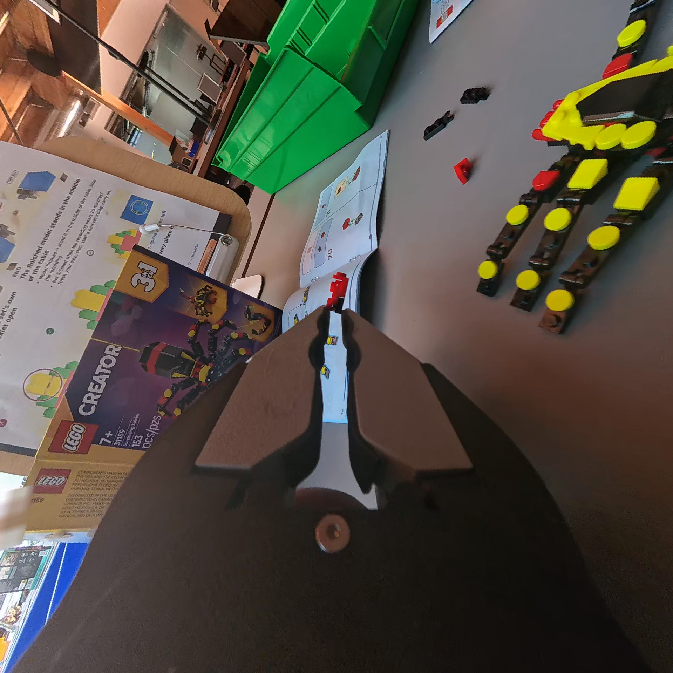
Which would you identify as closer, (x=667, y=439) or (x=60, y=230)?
(x=667, y=439)

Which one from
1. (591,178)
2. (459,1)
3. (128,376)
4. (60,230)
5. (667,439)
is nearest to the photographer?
(667,439)

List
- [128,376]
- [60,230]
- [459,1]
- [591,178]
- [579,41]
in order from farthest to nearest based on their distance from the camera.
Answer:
[60,230], [459,1], [128,376], [579,41], [591,178]

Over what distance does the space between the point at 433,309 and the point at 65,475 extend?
258 millimetres

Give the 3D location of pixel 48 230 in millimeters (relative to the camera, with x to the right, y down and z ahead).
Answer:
(-294, -109, 289)

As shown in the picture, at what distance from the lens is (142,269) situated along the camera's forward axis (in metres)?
0.215

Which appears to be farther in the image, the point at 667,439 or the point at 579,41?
the point at 579,41

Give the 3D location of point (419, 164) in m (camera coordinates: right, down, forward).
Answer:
(0.063, -0.131, 0.214)

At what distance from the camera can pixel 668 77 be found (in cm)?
9.2

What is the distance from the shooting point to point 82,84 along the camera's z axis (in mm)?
4803

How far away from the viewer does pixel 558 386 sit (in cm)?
10.5

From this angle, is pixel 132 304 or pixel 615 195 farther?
pixel 132 304

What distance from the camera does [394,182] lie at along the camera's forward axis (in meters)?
0.231

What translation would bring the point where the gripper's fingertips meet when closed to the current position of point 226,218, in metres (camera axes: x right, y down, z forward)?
(-0.128, -0.122, 0.175)

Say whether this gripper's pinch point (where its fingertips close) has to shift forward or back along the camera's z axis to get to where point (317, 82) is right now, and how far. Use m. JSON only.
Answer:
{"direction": "forward", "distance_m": 0.104}

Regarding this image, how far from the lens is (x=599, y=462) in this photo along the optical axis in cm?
9.1

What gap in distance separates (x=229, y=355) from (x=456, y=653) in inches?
9.63

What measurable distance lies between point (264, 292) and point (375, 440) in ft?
1.081

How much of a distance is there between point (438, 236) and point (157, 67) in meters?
7.281

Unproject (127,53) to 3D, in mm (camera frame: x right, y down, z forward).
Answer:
(-3473, -4699, 4682)

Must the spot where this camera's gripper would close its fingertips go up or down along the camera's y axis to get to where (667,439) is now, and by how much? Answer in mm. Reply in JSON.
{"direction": "down", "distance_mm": 45}

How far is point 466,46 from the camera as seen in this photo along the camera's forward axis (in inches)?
8.56

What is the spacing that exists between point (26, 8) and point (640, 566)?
24.400 feet

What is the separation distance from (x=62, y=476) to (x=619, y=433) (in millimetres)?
292

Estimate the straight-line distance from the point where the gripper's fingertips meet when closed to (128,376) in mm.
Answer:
168

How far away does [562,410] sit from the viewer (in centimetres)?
10.2

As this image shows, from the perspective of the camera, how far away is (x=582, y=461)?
9.4 centimetres
